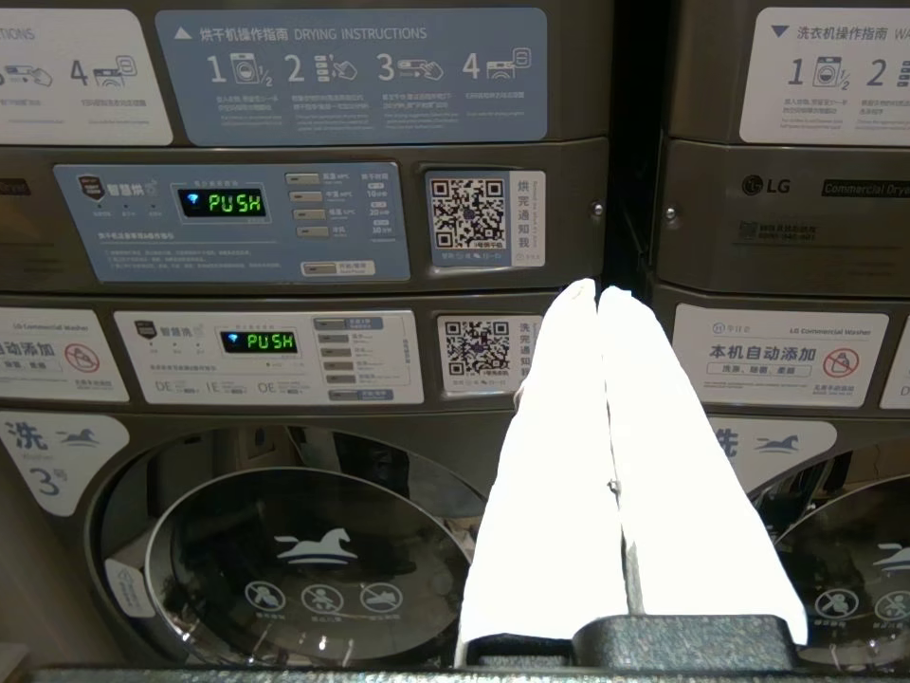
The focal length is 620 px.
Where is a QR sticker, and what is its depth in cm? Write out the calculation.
Position in the image: (465, 197)
Edges: (431, 213), (505, 213)
Span in pixels = 505 - 431 = 74 px
Physical span ~ 6.3 cm
Distance from the camera = focal length * physical span / span in pixels = 620 * 6.3 / 74 = 52.8 cm
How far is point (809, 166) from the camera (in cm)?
50.0
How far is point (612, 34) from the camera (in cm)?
49.3
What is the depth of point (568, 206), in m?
0.540
